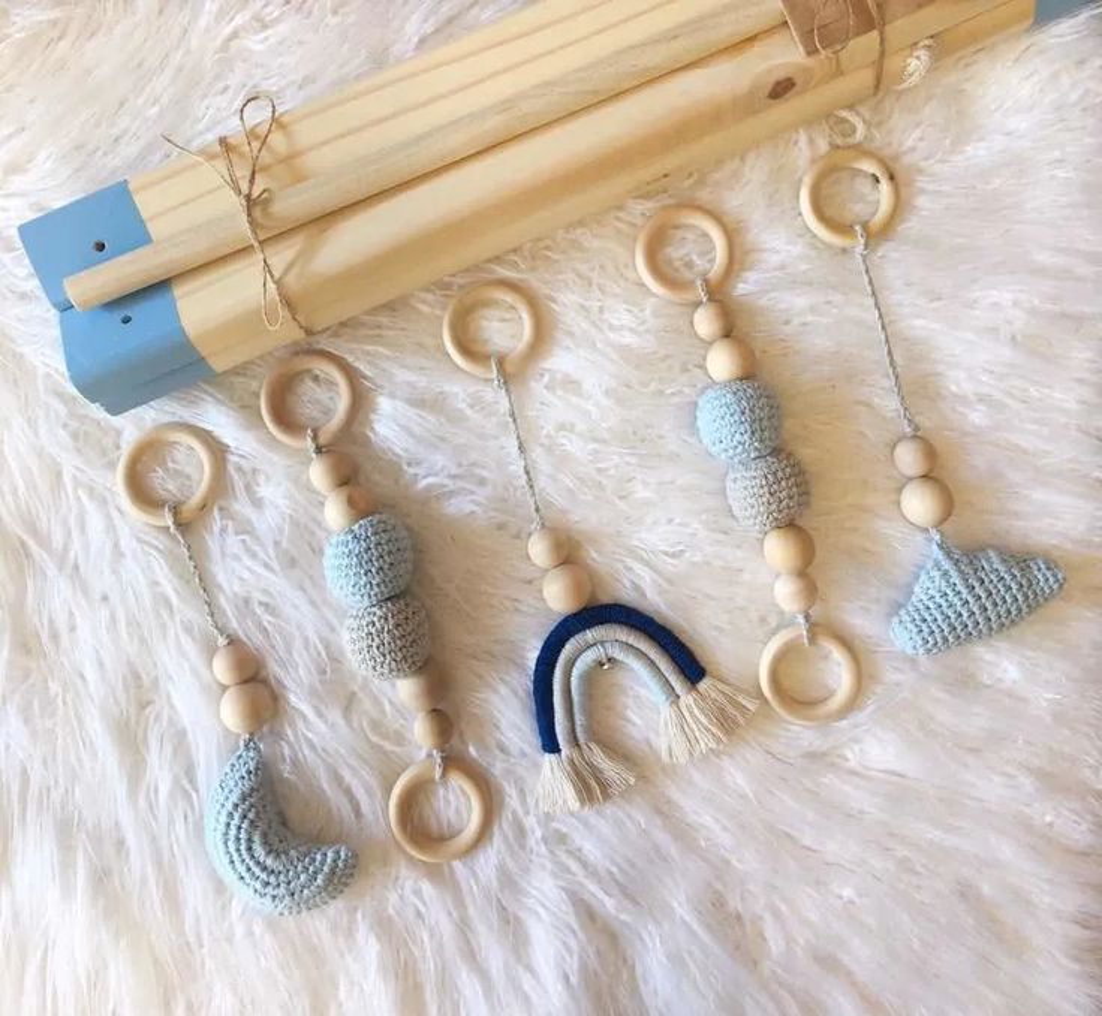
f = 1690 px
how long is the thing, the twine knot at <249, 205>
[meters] It comes to about 0.117 meters.
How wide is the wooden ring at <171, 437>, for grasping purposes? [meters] That'd be about 0.054 meters.
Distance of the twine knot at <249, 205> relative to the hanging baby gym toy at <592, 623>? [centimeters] Close to 28.4 centimeters.
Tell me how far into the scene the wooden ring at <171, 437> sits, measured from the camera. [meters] Maybe 0.921 meters.
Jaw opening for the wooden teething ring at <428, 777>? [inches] Roughly 2.3 inches.
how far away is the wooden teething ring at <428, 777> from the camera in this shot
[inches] About 36.1 inches.
